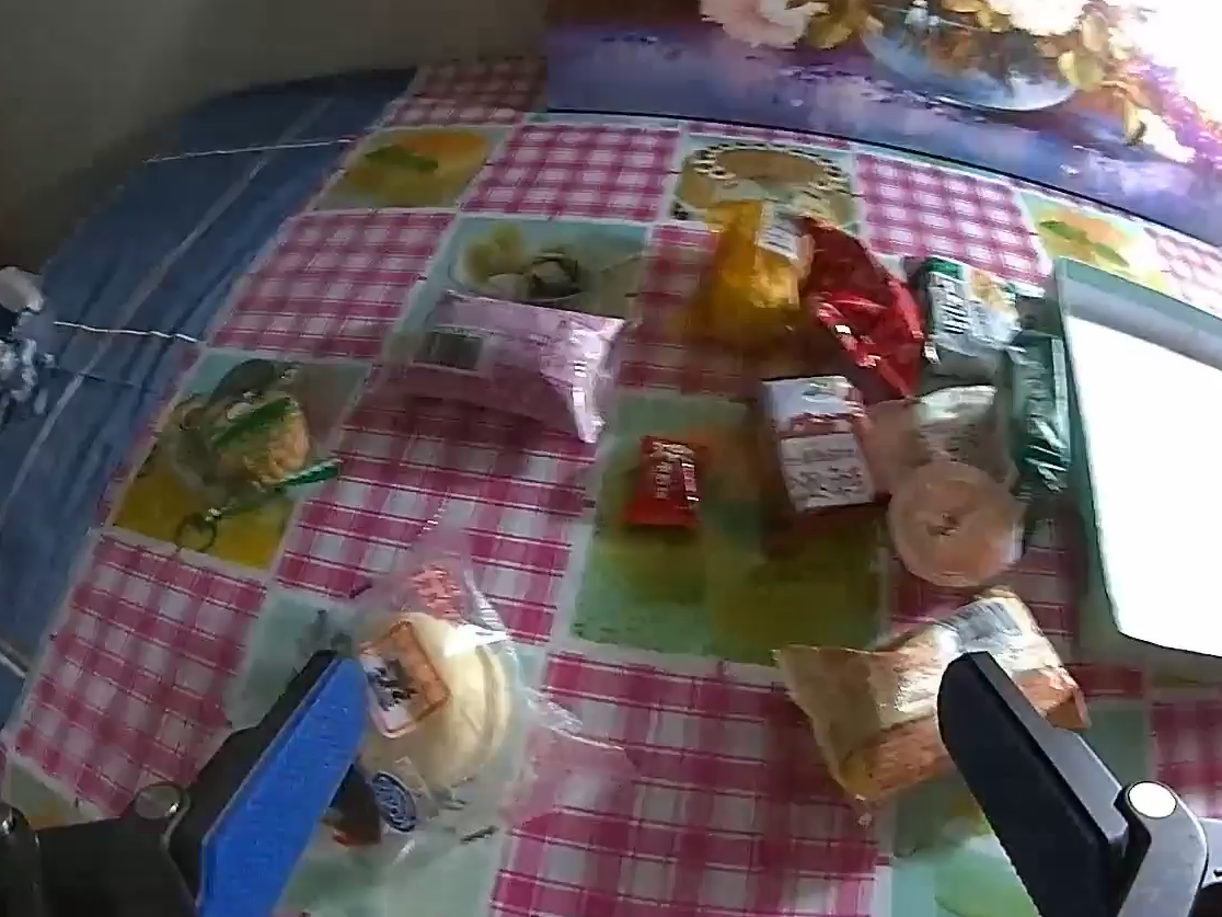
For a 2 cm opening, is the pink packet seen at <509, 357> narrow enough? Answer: No.
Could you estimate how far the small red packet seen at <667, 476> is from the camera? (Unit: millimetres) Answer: The distance from the camera to the small red packet seen at <667, 476> is 262 mm.
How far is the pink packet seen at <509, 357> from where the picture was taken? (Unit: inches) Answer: The pink packet seen at <509, 357> is at a depth of 10.7 in.
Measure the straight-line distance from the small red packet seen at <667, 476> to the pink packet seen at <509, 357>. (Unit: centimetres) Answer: The distance from the small red packet seen at <667, 476> to the pink packet seen at <509, 357> is 8.2 cm.
